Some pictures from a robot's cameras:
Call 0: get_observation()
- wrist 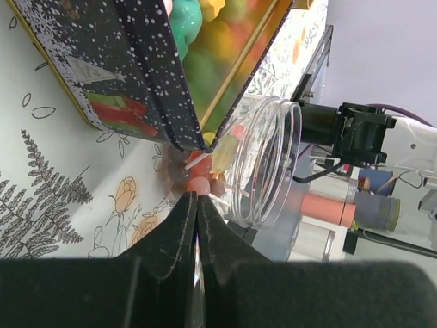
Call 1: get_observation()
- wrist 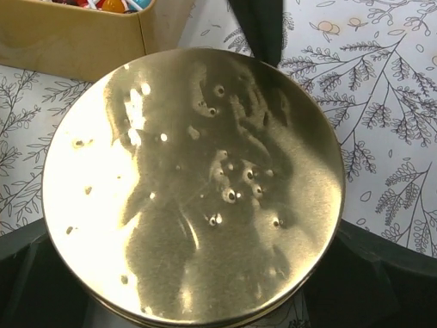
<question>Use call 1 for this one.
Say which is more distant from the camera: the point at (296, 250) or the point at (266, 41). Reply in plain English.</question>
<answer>The point at (266, 41) lies farther out.</answer>
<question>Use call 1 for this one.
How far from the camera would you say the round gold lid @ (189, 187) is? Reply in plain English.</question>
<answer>8.7 cm, roughly.</answer>
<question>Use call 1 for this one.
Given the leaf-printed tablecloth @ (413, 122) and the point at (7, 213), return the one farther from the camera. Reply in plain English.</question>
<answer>The leaf-printed tablecloth @ (413, 122), by depth.</answer>
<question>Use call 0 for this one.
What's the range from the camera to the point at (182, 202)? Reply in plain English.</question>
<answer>Its depth is about 12.9 cm.</answer>
